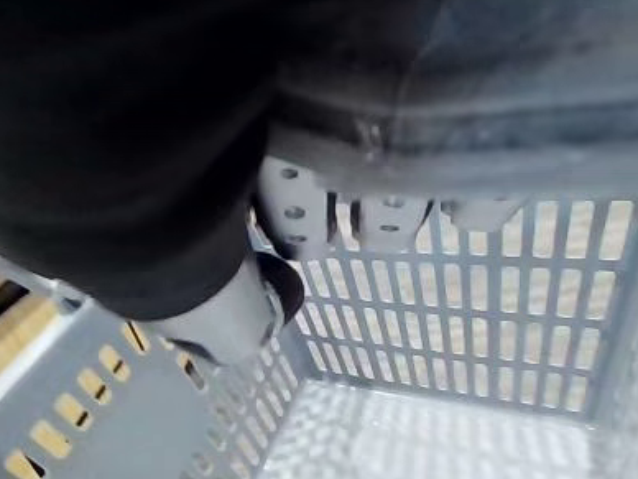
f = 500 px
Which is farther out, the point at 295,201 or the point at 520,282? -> The point at 520,282.
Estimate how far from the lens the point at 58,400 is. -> 20.2 cm.
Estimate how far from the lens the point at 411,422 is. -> 34.4 cm.
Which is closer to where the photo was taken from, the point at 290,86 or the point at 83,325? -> The point at 290,86.
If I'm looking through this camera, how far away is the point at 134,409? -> 23.7 cm.
